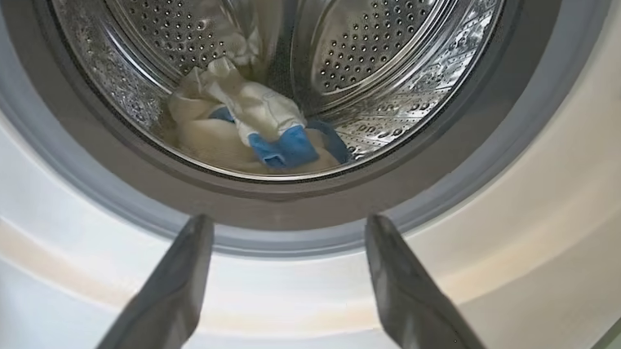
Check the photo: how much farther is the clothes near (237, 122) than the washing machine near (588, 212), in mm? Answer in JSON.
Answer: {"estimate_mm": 143}
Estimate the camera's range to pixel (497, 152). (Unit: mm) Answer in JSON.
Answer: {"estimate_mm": 251}
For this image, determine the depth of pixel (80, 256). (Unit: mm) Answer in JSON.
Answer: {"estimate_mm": 294}
